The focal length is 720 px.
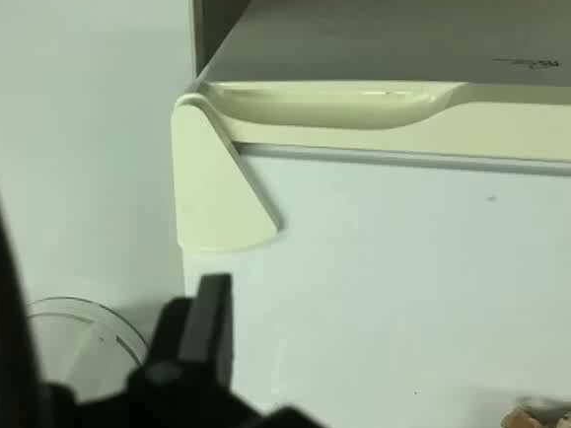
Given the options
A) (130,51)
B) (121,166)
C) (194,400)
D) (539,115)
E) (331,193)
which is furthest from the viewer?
(121,166)

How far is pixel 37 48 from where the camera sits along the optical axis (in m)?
0.613

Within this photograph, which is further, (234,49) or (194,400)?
(234,49)

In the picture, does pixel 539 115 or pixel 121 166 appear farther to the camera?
pixel 121 166

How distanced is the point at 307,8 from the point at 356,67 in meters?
0.180

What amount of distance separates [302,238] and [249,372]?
0.452 feet

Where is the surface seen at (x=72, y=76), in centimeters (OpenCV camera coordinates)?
(-18.1, -11.7, 62.0)

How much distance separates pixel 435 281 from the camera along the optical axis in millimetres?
506

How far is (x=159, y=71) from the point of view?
1.989 feet

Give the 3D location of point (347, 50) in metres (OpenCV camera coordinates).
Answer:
(0.046, -0.120, 0.532)

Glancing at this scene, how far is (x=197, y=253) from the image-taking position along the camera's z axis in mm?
521

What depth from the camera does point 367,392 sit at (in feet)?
1.848

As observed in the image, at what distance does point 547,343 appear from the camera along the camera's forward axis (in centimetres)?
51.6

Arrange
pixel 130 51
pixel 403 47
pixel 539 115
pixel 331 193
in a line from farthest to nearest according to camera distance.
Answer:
1. pixel 130 51
2. pixel 403 47
3. pixel 331 193
4. pixel 539 115

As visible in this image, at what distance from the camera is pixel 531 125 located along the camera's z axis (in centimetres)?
44.1

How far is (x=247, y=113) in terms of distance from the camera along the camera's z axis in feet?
1.575

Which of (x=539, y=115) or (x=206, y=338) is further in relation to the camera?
(x=539, y=115)

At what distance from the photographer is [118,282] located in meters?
0.722

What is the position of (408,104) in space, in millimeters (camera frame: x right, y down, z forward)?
(79, -71, 466)

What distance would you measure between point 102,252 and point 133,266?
0.109ft

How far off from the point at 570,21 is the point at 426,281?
0.262m

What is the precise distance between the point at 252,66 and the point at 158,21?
0.120m

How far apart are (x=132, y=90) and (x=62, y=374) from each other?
253 mm
